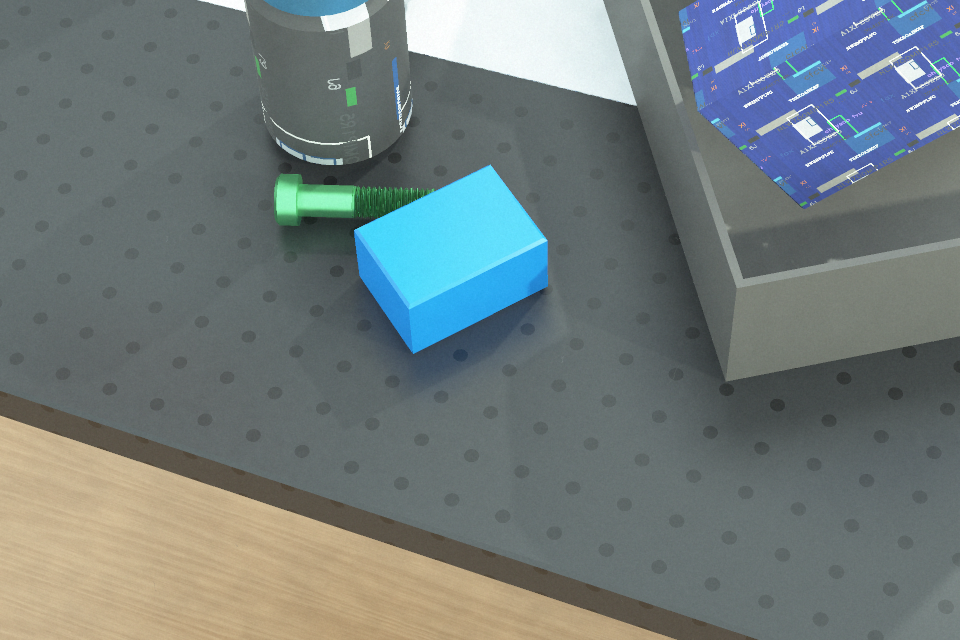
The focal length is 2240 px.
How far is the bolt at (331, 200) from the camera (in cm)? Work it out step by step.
True size: about 6.7 cm
Edge pixels: (274, 200), (415, 200)
Apparent size = 415 - 274 = 141 px
Distance = focal length * true size / apparent size = 2240 * 6.7 / 141 = 106.4 cm
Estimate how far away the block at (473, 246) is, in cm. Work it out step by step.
True size: about 8.1 cm
Edge pixels: (374, 296), (530, 218)
Apparent size = sqrt((530 - 374)^2 + (296 - 218)^2) = 174 px
Distance = focal length * true size / apparent size = 2240 * 8.1 / 174 = 104.3 cm
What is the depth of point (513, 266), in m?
1.027
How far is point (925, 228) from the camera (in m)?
1.066
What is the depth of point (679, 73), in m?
1.124
